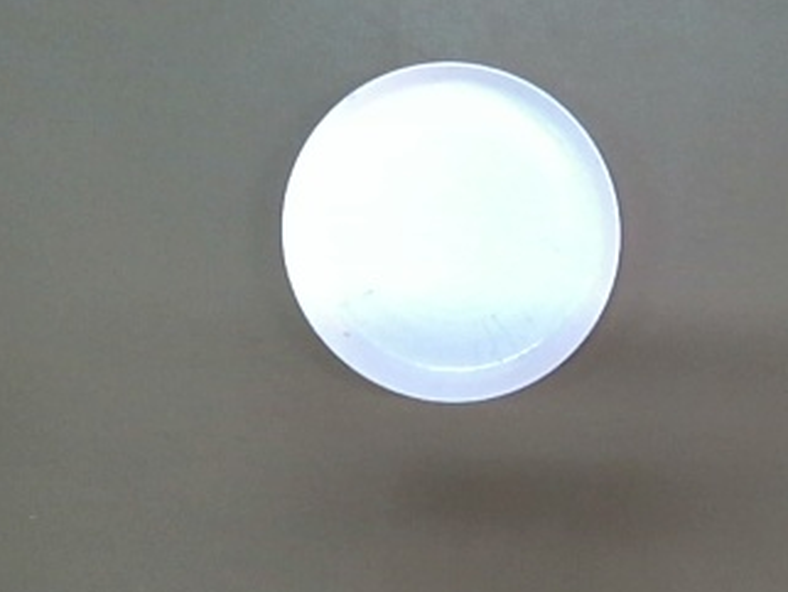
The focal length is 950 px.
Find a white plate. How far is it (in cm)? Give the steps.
Position in the image: (452, 207)
Edge pixels: (450, 62), (450, 401)
Span in the image = 401 − 62 = 339 px
Physical span ≈ 18.5 cm
Depth = focal length × physical span / span in the image = 950 × 18.5 / 339 = 51.8 cm
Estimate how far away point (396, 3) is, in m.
0.508
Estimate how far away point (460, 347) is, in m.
0.545
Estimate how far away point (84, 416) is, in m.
0.566
